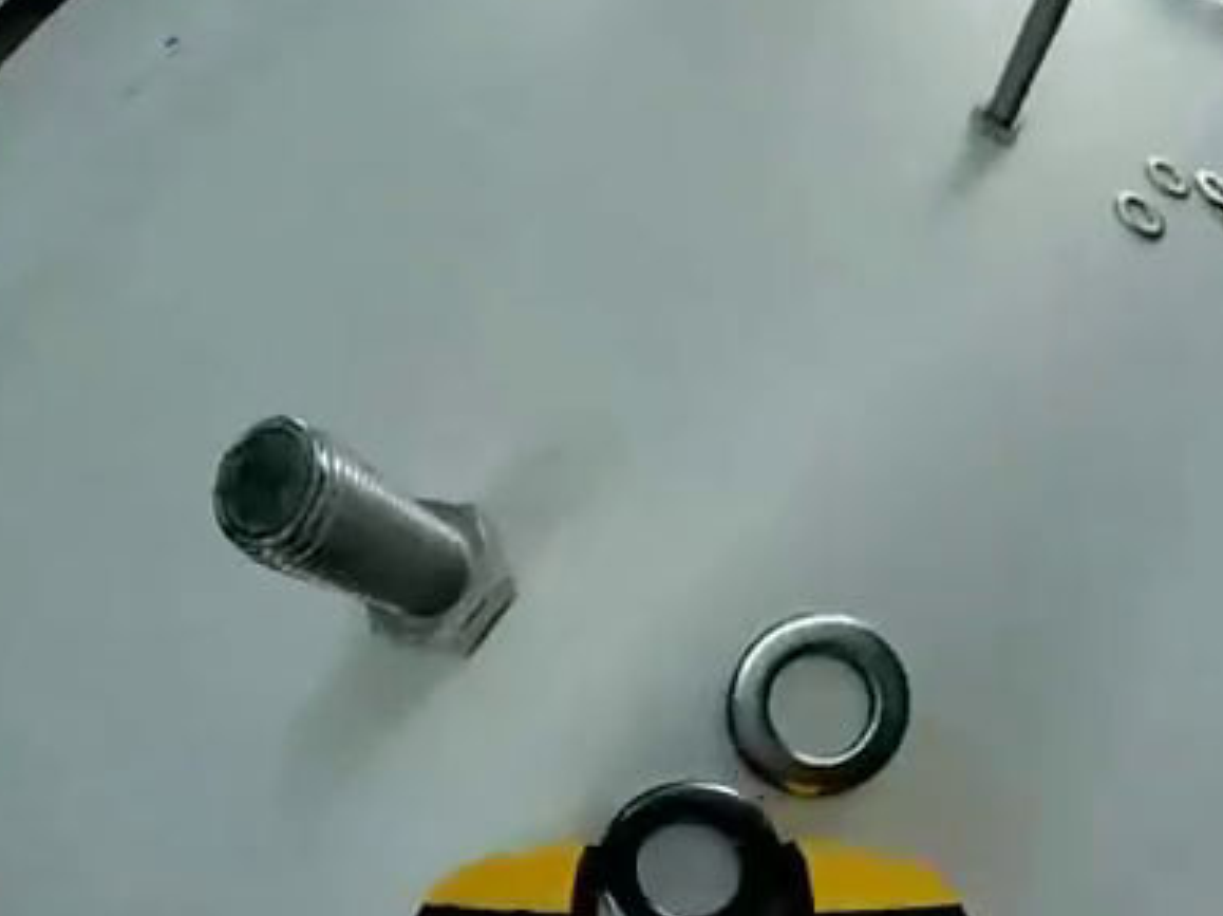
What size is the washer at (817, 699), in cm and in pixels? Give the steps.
Physical span ≈ 3.6 cm
Opposite edges: (817, 616), (817, 793)
Span in pixels = 793 - 616 = 177 px
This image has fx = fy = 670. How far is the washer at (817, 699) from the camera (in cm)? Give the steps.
Depth = focal length × physical span / span in pixels = 670 × 3.6 / 177 = 13.6 cm
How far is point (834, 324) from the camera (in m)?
0.149
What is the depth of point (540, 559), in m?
0.138
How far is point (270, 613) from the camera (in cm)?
13.7
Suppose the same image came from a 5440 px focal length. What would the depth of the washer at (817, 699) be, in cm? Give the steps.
Depth = focal length × physical span / span in pixels = 5440 × 3.6 / 177 = 110.6 cm
